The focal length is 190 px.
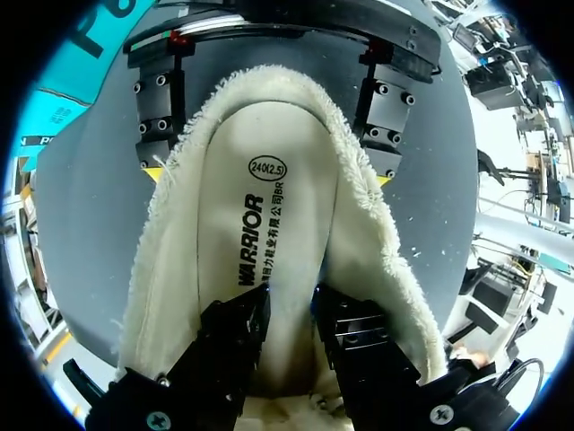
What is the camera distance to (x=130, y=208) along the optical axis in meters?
0.10

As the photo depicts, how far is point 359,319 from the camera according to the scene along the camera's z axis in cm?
6.5

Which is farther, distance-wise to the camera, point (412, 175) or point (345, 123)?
point (412, 175)

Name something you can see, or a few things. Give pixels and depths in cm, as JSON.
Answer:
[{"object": "insole", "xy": [270, 206], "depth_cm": 8.9}]

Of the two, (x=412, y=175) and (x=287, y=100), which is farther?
(x=412, y=175)

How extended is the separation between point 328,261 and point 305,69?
0.12 meters

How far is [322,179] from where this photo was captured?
0.09m

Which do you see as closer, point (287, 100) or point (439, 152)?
point (287, 100)

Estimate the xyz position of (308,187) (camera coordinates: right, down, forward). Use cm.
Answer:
(0.8, -1.6, 8.7)

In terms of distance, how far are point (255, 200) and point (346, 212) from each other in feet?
0.14

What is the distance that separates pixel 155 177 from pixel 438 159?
0.20m

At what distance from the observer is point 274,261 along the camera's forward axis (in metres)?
0.10

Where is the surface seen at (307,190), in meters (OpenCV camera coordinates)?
(0.007, -0.014, 0.087)

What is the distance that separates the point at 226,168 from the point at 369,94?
7.2 cm

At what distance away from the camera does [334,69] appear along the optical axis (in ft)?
0.33

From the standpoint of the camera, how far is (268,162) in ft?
0.27

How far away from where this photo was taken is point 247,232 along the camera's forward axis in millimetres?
94

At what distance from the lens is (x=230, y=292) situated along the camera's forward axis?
99 mm
